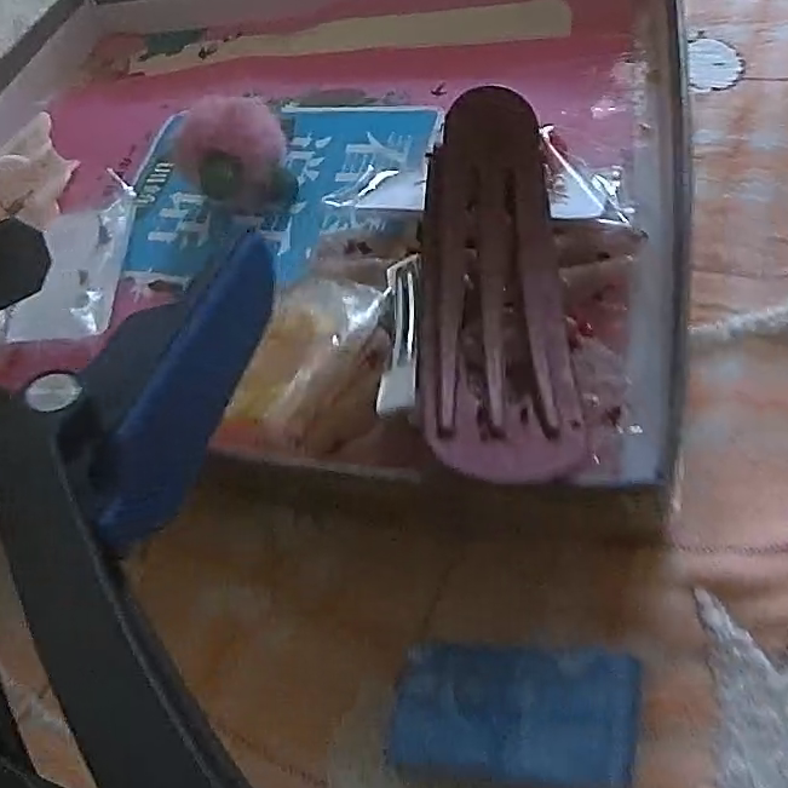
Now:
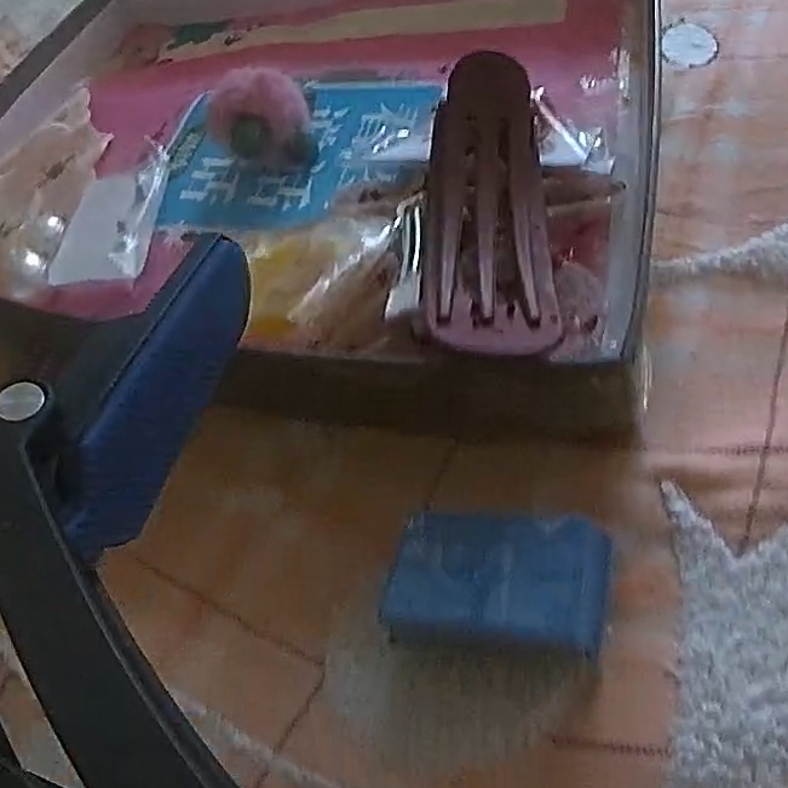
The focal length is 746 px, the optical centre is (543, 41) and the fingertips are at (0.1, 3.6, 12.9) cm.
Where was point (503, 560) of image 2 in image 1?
[523, 700]
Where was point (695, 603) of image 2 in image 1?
[733, 723]
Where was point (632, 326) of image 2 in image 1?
[669, 440]
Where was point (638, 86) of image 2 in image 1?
[658, 114]
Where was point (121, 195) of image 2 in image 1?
[83, 238]
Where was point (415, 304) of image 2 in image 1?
[412, 400]
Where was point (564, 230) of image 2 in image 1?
[580, 297]
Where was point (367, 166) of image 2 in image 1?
[353, 213]
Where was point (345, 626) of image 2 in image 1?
[347, 741]
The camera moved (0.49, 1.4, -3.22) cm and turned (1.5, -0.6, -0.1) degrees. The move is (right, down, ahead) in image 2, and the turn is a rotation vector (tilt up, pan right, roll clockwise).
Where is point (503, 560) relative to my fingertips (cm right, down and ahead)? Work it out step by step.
Match in image 1: (523, 700)
Lens distortion: too large to triangulate
Estimated depth ≈ 12.0 cm
Right of the camera ≈ -0.8 cm
Down from the camera ≈ 10.2 cm
Offset = (right, down, depth) - fingertips = (-0.8, 10.2, 12.0) - (0.1, 3.6, 12.9) = (-0.9, 6.6, -0.9) cm
Between the fingers? no
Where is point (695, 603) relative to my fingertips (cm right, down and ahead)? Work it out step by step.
Match in image 1: (733, 723)
Lens distortion: too large to triangulate
Estimated depth ≈ 12.2 cm
Right of the camera ≈ 3.2 cm
Down from the camera ≈ 11.9 cm
Offset = (right, down, depth) - fingertips = (3.2, 11.9, 12.2) - (0.1, 3.6, 12.9) = (3.1, 8.3, -0.7) cm
Between the fingers? no
